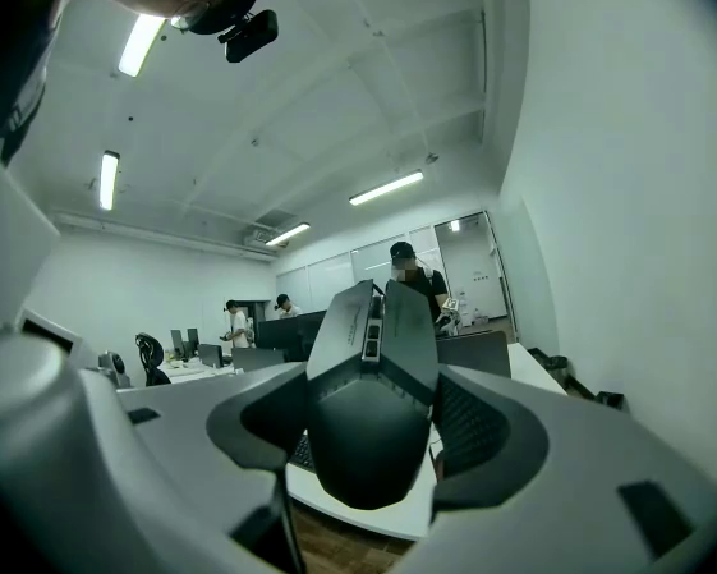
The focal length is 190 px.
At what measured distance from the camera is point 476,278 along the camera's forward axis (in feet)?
9.236

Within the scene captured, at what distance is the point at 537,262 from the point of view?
5.431 feet

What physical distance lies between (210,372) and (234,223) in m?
3.413

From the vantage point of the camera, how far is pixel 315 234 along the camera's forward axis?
4.118 m

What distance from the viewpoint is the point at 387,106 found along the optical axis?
1849 millimetres

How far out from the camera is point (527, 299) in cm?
216.7

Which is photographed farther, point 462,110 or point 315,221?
point 315,221

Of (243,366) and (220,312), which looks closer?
(243,366)

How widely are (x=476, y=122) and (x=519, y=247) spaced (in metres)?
2.074

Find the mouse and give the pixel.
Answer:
[368,389]

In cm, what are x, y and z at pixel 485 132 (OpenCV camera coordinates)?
(189.9, -236.5, 204.6)

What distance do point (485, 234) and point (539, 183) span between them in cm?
161.8

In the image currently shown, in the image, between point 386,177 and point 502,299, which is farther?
point 386,177

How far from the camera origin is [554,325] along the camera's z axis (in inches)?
59.57

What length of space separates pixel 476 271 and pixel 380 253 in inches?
66.14

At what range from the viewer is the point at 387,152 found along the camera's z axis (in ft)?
8.080

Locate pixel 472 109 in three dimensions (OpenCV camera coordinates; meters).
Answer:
(1.405, -2.261, 1.618)

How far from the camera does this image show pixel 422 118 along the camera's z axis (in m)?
1.939
